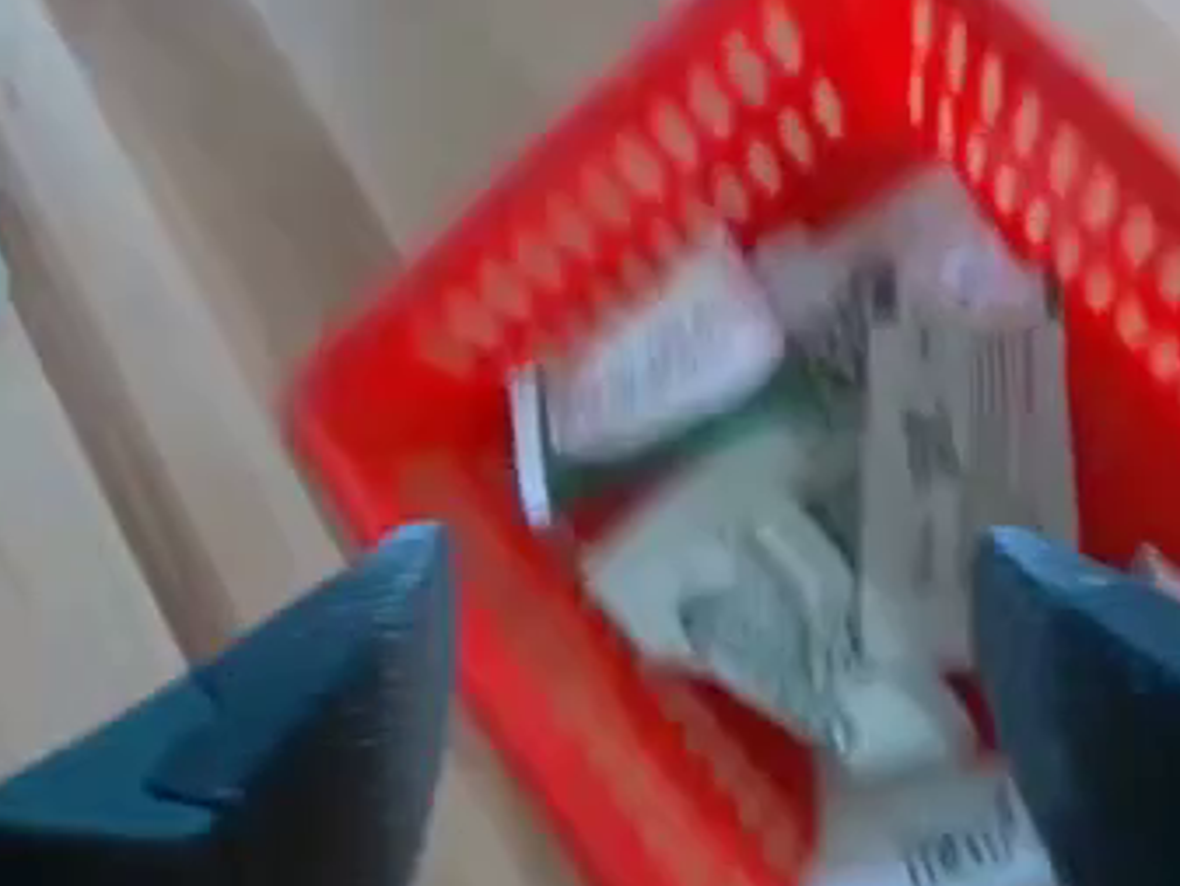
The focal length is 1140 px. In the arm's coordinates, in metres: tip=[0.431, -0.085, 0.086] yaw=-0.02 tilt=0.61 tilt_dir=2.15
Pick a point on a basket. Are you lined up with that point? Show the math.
Basket: pixel (849, 61)
Spot straight below the gripper: (865, 553)
Error right in the picture ≈ 0.001 m
Error up in the picture ≈ 0.078 m
Picture right, in the arm's axes = (cos(yaw), sin(yaw)) = (cos(-0.02), sin(-0.02)) = (1.000, -0.020)
Picture up, in the arm's axes = (-sin(yaw), cos(yaw)) = (0.020, 1.000)
Move = error right × picture right + error up × picture up = 0.001 × (1.000, -0.020) + 0.078 × (0.020, 1.000) = (0.003, 0.078) m
New position = tip + move = (0.431, -0.085) + (0.003, 0.078) = (0.434, -0.007) m
Distance to move = √(0.003² + 0.078²) = 0.078 m
Lined up (within 0.02 m)? 0.078 ≥ 0.02, so no
